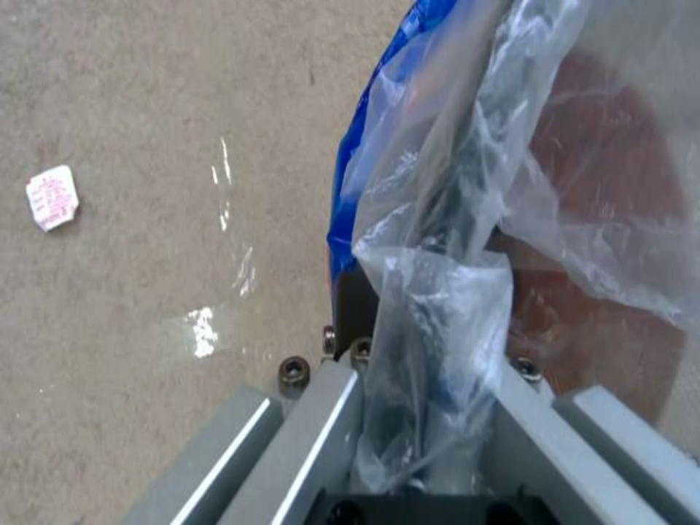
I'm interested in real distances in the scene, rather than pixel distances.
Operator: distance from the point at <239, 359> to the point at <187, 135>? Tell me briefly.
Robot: About 8 inches apart.
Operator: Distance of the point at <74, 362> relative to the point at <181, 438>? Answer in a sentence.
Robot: I'd say 5 inches.
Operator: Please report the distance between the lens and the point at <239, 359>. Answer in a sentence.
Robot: That's 17 inches.
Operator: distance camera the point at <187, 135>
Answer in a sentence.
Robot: The depth is 17 inches.
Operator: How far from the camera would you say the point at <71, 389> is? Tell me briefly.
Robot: About 16 inches.
